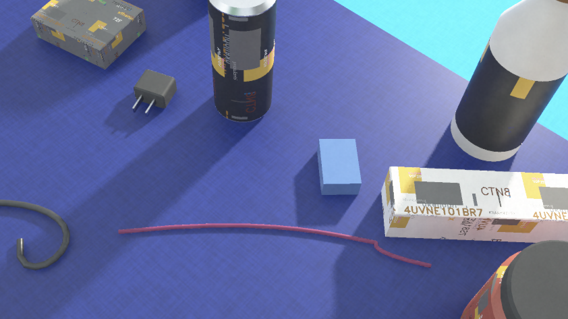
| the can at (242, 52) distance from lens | 0.466 metres. |
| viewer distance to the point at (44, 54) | 0.578 metres. |
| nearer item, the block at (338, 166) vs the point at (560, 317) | The point at (560, 317). |
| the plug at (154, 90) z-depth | 0.535 metres. |
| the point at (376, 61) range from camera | 0.596 metres. |
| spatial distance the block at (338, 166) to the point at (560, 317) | 0.209 metres. |
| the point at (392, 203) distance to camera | 0.461 metres. |
